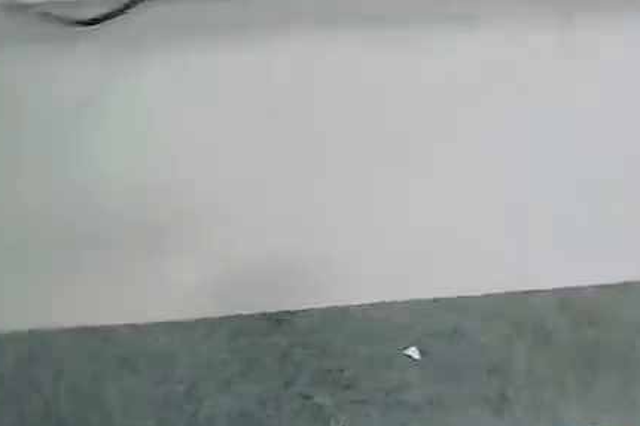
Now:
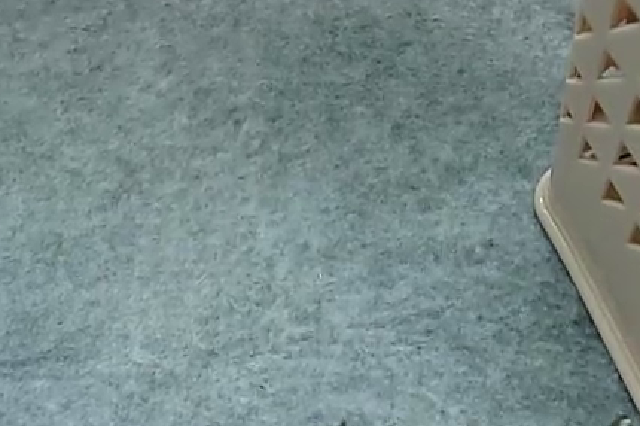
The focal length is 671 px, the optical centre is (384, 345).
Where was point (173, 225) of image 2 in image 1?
out of view
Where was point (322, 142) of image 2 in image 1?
out of view
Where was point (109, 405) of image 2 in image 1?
out of view
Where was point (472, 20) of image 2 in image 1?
out of view
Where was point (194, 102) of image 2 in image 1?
out of view
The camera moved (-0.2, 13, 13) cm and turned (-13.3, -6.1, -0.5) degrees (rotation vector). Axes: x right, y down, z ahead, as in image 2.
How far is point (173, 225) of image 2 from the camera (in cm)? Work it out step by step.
Same point in image 1: out of view, so can't triangulate
Estimated depth ~ 25.4 cm
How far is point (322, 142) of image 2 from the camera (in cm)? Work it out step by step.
Same point in image 1: out of view, so can't triangulate
Estimated depth ~ 26.3 cm
